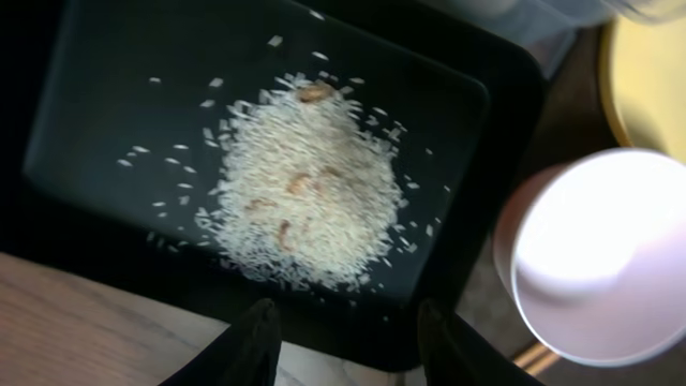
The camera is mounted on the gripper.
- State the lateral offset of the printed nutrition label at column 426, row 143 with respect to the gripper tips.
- I don't see any printed nutrition label in this image.
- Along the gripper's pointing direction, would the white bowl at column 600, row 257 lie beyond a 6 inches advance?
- no
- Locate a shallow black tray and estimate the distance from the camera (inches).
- column 108, row 86, 7.8 inches
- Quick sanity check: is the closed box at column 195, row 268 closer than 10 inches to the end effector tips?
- I can't see the closed box here.
